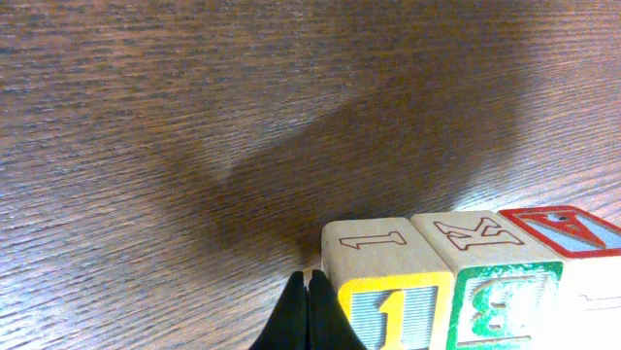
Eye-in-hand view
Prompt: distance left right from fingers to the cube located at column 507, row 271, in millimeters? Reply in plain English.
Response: The left/right gap between the gripper fingers and the cube located at column 507, row 271 measures 52 millimeters right.

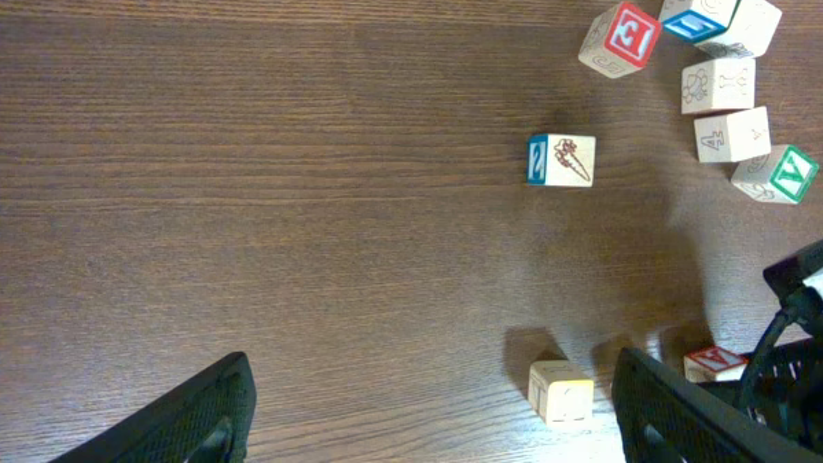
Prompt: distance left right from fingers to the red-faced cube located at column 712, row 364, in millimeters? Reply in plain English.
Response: The left/right gap between the gripper fingers and the red-faced cube located at column 712, row 364 measures 192 millimeters right.

